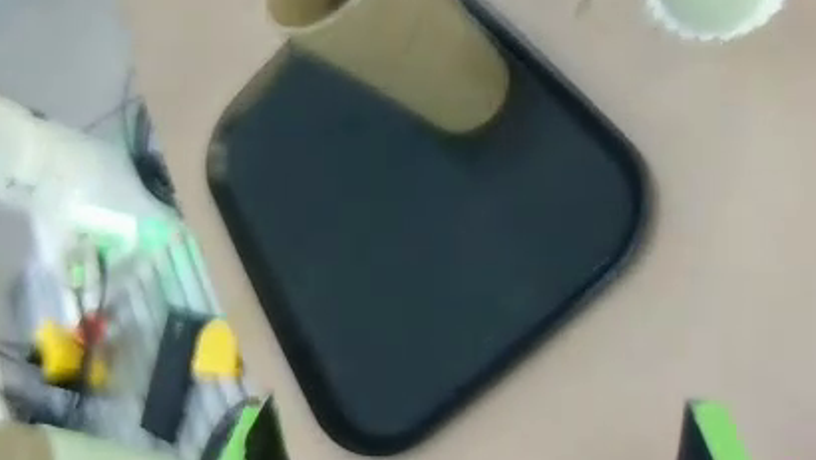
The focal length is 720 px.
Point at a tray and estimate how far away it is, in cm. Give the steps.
Location: (405, 263)
Edges: (267, 315), (558, 74)
Size in pixels = √((558 - 267)² + (315 - 74)²) = 378 px
Real size ≈ 26.1 cm
Depth = focal length × real size / size in pixels = 720 × 26.1 / 378 = 49.7 cm
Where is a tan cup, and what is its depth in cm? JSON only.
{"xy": [405, 30], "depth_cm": 36.7}
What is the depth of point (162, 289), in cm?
80.0
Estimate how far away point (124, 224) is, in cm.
81.0
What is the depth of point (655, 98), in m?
0.421
